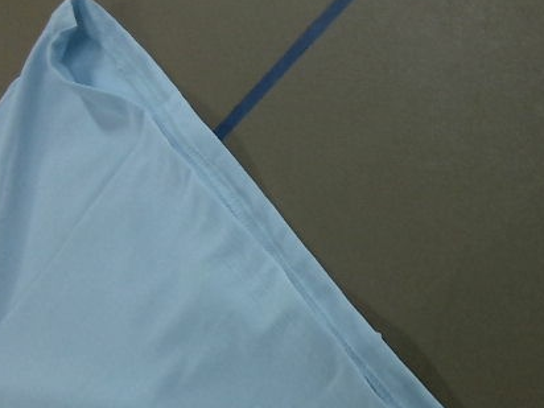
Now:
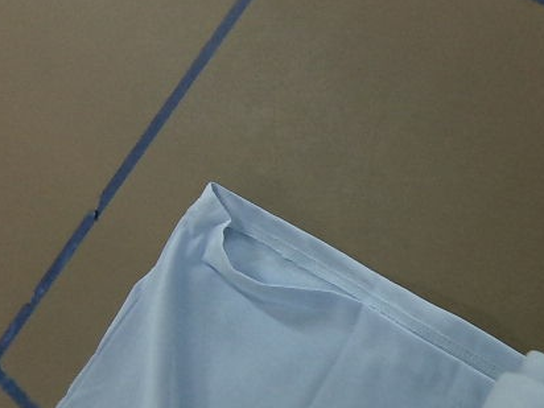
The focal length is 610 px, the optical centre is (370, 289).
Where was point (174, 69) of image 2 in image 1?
[271, 51]
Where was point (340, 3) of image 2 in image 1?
[492, 1]
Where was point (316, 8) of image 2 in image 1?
[458, 3]
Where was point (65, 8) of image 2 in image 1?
out of view
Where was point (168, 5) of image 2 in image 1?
out of view
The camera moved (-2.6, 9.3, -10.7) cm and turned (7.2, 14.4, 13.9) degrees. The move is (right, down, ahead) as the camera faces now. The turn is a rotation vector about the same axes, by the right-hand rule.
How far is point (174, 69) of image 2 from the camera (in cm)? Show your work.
In image 1: (271, 51)
Lens distortion: small
With the camera's turn undone = (271, 51) rotated by (-7.2, -14.4, -13.9) degrees = (62, 170)
Parallax in x = 62 − 174 = -112 px
Pixels from centre = 62 − 370 = -308 px
Depth = (focal length × move right − pixels from centre × move ahead) ÷ parallax = (610 × (-2.6) − (-308) × (-10.7)) ÷ (-112) = (-1586 − 3295.6) ÷ (-112) = -4881.6 ÷ (-112) = 43.6 cm
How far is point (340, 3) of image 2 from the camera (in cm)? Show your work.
In image 1: (492, 1)
Lens distortion: small
With the camera's turn undone = (492, 1) rotated by (-7.2, -14.4, -13.9) degrees = (277, 89)
Parallax in y = 89 − 3 = 86 px
Pixels from centre = 89 − 289 = -200 px
Depth = (focal length × move down − pixels from centre × move ahead) ÷ parallax = (610 × 9.3 − (-200) × (-10.7)) ÷ 86 = (5673 − 2140) ÷ 86 = 3533 ÷ 86 = 41.1 cm
